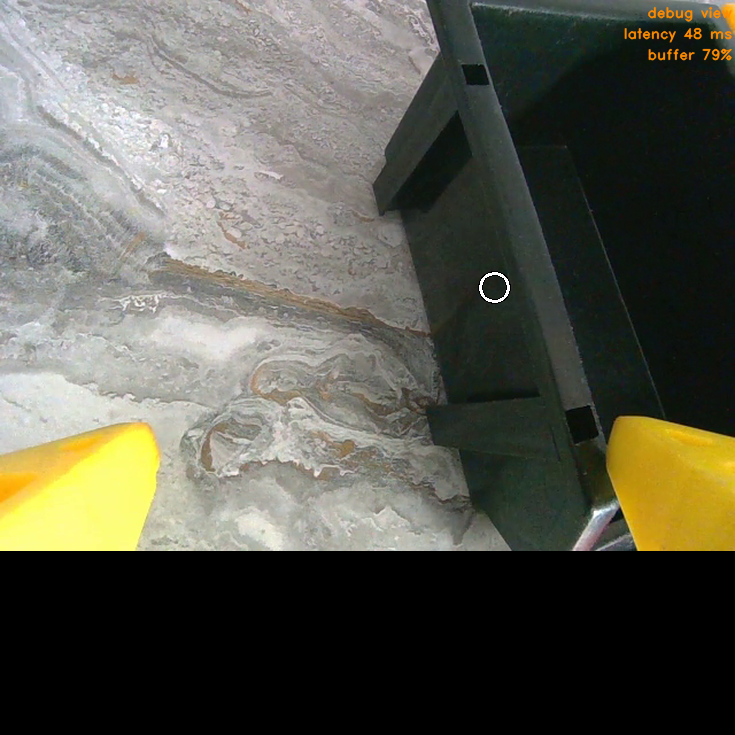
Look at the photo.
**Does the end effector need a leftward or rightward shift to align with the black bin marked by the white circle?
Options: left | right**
right

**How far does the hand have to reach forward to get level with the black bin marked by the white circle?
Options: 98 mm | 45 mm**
45 mm

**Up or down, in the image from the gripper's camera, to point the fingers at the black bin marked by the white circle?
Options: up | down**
up

